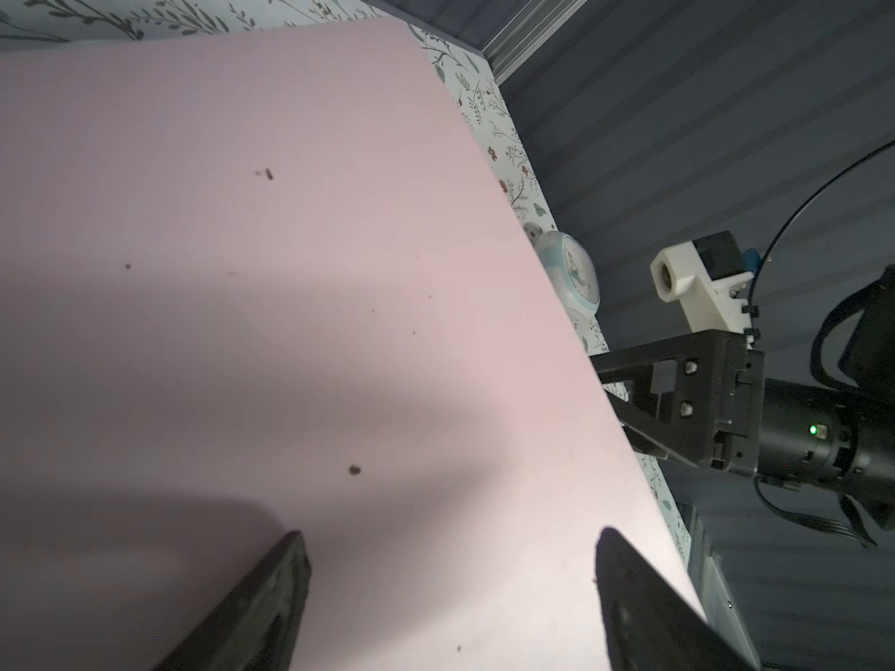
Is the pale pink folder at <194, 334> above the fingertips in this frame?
yes
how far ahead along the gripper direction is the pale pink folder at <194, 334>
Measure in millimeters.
around 29 millimeters
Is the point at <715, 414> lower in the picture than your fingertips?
no
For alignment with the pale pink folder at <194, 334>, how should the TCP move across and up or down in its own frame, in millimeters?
67 millimeters to the left and 43 millimeters up
